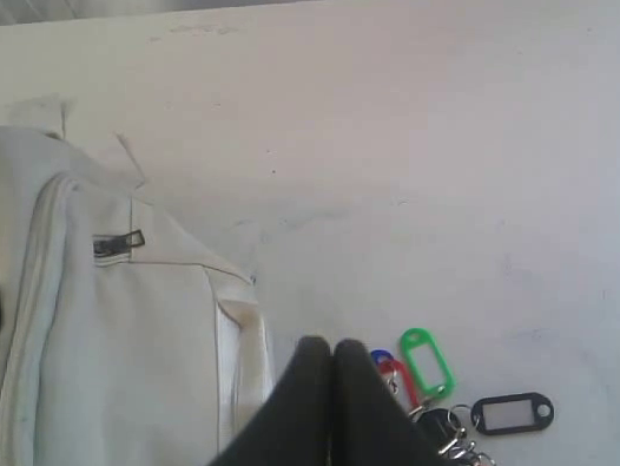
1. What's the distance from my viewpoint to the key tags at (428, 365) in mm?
Looks like 376 mm.
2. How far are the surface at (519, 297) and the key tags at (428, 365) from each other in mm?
79 mm
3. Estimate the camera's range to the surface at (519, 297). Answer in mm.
Roughly 391 mm.
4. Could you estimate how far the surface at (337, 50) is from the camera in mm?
554 mm from the camera.
